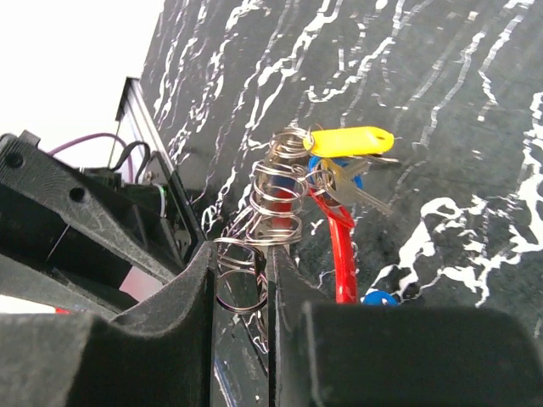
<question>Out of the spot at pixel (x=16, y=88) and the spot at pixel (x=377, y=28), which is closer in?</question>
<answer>the spot at pixel (x=377, y=28)</answer>
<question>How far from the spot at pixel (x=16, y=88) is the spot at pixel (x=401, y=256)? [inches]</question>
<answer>~26.5 inches</answer>
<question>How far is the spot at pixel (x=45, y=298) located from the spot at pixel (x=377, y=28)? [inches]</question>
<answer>~10.3 inches</answer>
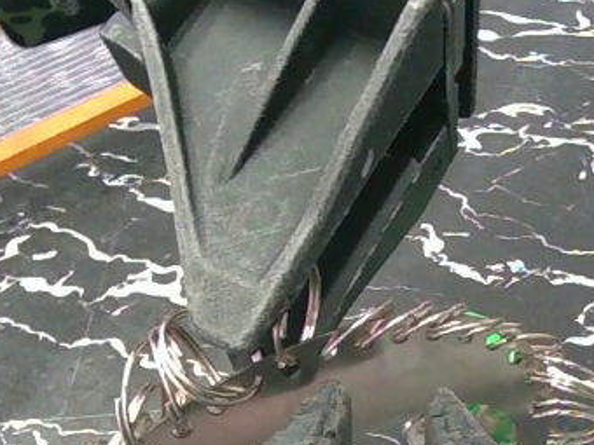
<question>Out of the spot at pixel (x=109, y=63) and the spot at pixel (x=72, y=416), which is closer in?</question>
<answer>the spot at pixel (x=72, y=416)</answer>
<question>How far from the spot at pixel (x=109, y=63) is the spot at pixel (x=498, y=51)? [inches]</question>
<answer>~9.7 inches</answer>
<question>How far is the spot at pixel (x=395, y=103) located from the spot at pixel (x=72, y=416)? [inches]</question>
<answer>~8.4 inches</answer>
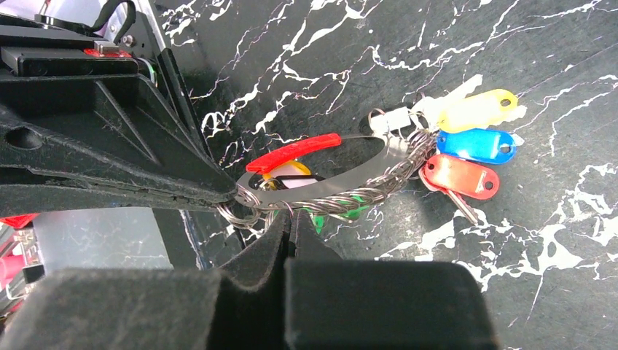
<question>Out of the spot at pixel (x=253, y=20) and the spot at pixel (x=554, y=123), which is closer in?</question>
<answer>the spot at pixel (x=554, y=123)</answer>
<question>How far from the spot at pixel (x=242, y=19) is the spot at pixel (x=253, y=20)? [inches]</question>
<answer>~0.6 inches</answer>
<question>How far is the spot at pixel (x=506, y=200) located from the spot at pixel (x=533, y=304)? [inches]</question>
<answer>~2.7 inches</answer>
